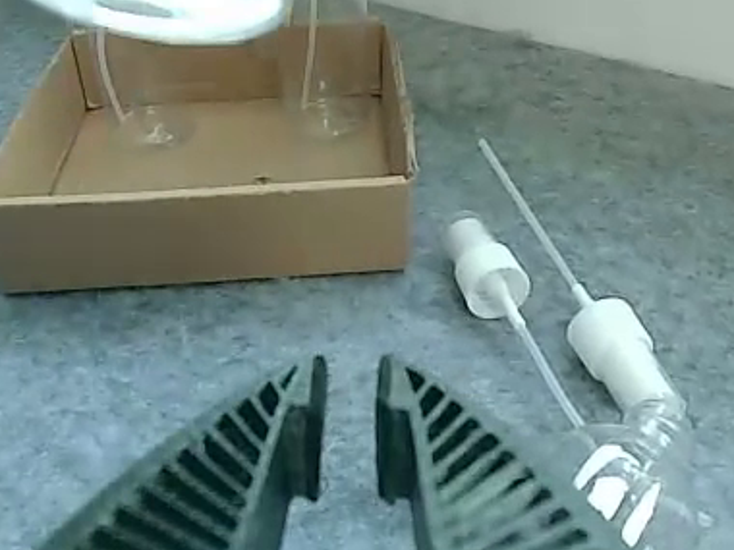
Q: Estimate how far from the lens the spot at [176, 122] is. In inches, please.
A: About 16.4 in.
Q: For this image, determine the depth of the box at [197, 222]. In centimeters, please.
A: About 30.5 cm from the camera.
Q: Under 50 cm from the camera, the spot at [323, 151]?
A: yes
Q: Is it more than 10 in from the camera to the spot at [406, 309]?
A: yes
